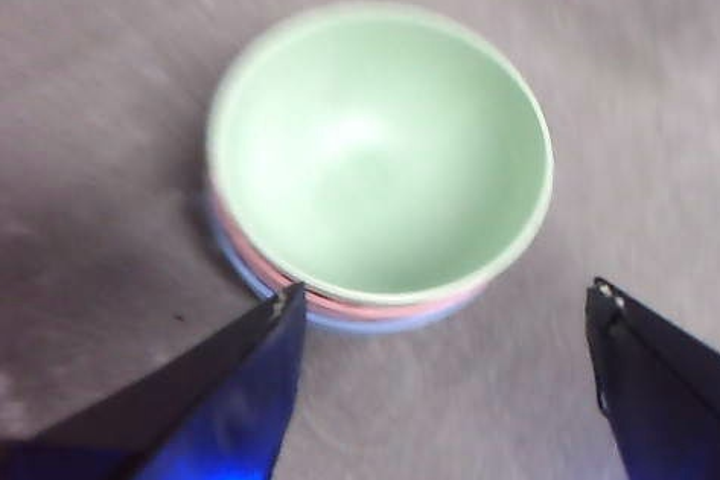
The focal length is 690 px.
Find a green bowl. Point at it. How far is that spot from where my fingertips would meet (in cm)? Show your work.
Where the fingertips would meet: pixel (448, 304), depth ~ 13.3 cm
Green bowl: pixel (379, 150), depth ~ 39.6 cm
Forward = object depth - fingertip depth = 39.6 - 13.3 = 26.3 cm
Right of the fingertips ~ -3.9 cm
Down from the fingertips ~ -3.5 cm
Total distance = sqrt(forward**2 + right**2 + down**2) = sqrt(26.3**2 + (-3.9)**2 + (-3.5)**2) = 26.8 cm
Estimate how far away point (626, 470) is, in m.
0.072
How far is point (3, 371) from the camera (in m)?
0.328
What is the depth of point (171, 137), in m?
0.409
